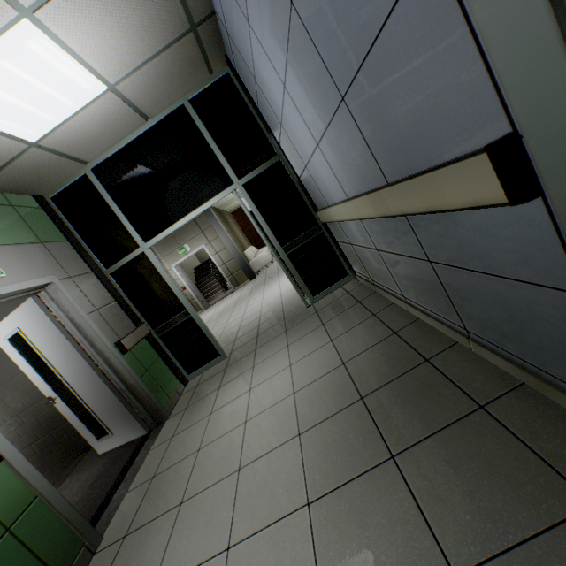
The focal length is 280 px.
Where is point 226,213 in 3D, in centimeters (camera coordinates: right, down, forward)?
(-292, -361, 1472)

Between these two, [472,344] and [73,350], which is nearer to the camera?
[472,344]

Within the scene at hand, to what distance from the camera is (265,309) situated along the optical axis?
5.63m

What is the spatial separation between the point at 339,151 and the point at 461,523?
1.98m

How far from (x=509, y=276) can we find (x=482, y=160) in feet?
1.65

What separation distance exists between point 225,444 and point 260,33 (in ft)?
10.2

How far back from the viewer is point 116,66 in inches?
104

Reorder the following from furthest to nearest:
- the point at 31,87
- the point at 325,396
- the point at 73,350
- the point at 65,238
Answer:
the point at 65,238
the point at 73,350
the point at 31,87
the point at 325,396

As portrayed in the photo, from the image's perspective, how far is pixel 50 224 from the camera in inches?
145

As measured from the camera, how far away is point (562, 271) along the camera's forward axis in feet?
2.72

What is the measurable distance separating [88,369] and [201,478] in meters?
2.09

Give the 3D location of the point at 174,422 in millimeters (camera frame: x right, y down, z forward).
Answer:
(-1285, 1652, 3357)

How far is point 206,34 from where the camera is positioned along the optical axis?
2.94m

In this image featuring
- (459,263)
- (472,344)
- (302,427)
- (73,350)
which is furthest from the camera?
(73,350)

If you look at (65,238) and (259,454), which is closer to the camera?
(259,454)

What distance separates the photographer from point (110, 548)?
204cm

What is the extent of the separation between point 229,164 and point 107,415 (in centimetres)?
360

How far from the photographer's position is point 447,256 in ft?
4.58

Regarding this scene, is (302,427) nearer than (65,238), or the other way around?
(302,427)

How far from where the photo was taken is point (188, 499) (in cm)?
202

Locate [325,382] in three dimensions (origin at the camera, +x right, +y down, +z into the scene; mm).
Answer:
(344, 816, 2320)

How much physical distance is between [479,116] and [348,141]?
3.20 ft

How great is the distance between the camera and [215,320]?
25.9 feet
